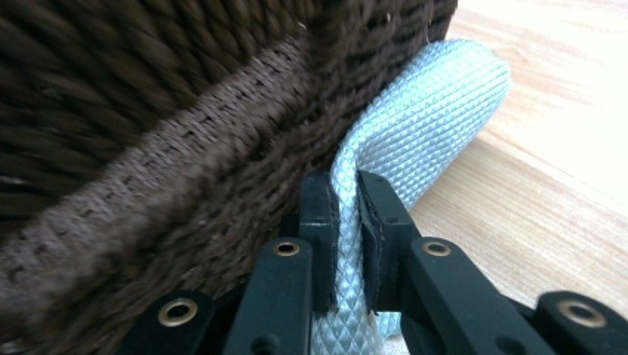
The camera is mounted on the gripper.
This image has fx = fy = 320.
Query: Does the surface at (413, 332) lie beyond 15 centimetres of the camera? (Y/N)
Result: N.
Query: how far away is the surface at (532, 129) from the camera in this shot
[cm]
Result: 16.7 centimetres.
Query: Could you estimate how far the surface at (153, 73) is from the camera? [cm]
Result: 6.6 centimetres.
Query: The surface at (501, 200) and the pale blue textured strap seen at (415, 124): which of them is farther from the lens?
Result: The surface at (501, 200).
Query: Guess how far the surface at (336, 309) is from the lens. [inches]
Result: 3.2 inches.
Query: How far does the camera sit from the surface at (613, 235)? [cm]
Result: 13.6 centimetres.
